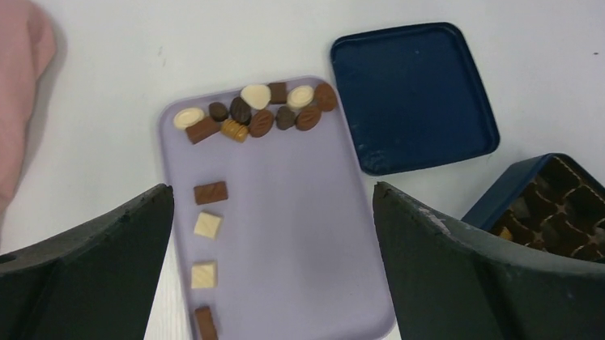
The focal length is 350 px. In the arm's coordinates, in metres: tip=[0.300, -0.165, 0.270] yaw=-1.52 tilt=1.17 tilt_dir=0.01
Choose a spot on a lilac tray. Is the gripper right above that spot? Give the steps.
Lilac tray: pixel (300, 291)
Spot straight below the gripper: (257, 227)
Offset right in the image ≈ 0.048 m
Offset up in the image ≈ -0.068 m
Image right, in the arm's axes = (cos(yaw), sin(yaw)) = (cos(-1.52), sin(-1.52)) = (0.051, -0.999)
Image up, in the arm's axes = (-sin(yaw), cos(yaw)) = (0.999, 0.051)
Move = offset right × image right + offset up × image up = 0.048 × (0.051, -0.999) + (-0.068) × (0.999, 0.051) = (-0.065, -0.051) m
New position = tip + move = (0.300, -0.165) + (-0.065, -0.051) = (0.235, -0.216) m
Length of the move = √((-0.065)² + (-0.051)²) = 0.083 m
Lined up (within 0.02 m)? 0.083 ≥ 0.02, so no
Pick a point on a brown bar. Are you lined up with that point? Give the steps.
Brown bar: pixel (212, 192)
Spot straight below the gripper: (257, 227)
Offset right in the image ≈ -0.049 m
Offset up in the image ≈ 0.038 m
Image right, in the arm's axes = (cos(yaw), sin(yaw)) = (cos(-1.52), sin(-1.52)) = (0.051, -0.999)
Image up, in the arm's axes = (-sin(yaw), cos(yaw)) = (0.999, 0.051)
Move = offset right × image right + offset up × image up = -0.049 × (0.051, -0.999) + 0.038 × (0.999, 0.051) = (0.035, 0.051) m
New position = tip + move = (0.300, -0.165) + (0.035, 0.051) = (0.335, -0.114) m
Length of the move = √(0.035² + 0.051²) = 0.062 m
Lined up (within 0.02 m)? 0.062 ≥ 0.02, so no
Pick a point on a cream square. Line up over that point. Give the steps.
Cream square: pixel (203, 274)
Spot straight below the gripper: (257, 227)
Offset right in the image ≈ -0.056 m
Offset up in the image ≈ -0.048 m
Image right, in the arm's axes = (cos(yaw), sin(yaw)) = (cos(-1.52), sin(-1.52)) = (0.051, -0.999)
Image up, in the arm's axes = (-sin(yaw), cos(yaw)) = (0.999, 0.051)
Move = offset right × image right + offset up × image up = -0.056 × (0.051, -0.999) + (-0.048) × (0.999, 0.051) = (-0.051, 0.053) m
New position = tip + move = (0.300, -0.165) + (-0.051, 0.053) = (0.249, -0.112) m
Length of the move = √((-0.051)² + 0.053²) = 0.074 m
Lined up before the move (within 0.02 m)? 0.074 ≥ 0.02, so no
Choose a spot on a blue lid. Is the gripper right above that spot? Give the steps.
Blue lid: pixel (408, 78)
Spot straight below the gripper: (257, 227)
Offset right in the image ≈ 0.194 m
Offset up in the image ≈ 0.185 m
Image right, in the arm's axes = (cos(yaw), sin(yaw)) = (cos(-1.52), sin(-1.52)) = (0.051, -0.999)
Image up, in the arm's axes = (-sin(yaw), cos(yaw)) = (0.999, 0.051)
Move = offset right × image right + offset up × image up = 0.194 × (0.051, -0.999) + 0.185 × (0.999, 0.051) = (0.195, -0.184) m
New position = tip + move = (0.300, -0.165) + (0.195, -0.184) = (0.495, -0.349) m
Length of the move = √(0.195² + (-0.184)²) = 0.268 m
Lined up (within 0.02 m)? 0.268 ≥ 0.02, so no
